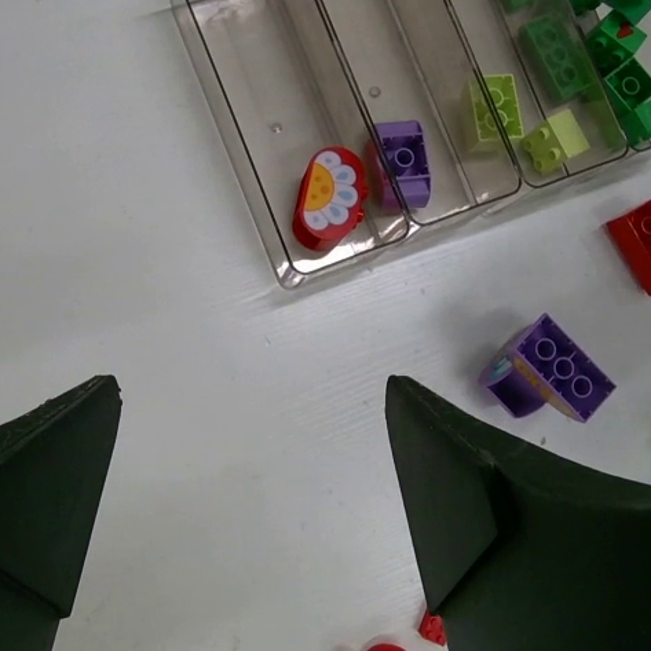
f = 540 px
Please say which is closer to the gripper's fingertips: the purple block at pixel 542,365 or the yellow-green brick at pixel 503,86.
the purple block
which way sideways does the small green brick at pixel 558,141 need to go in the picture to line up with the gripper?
left
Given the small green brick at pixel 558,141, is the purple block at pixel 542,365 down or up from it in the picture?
down
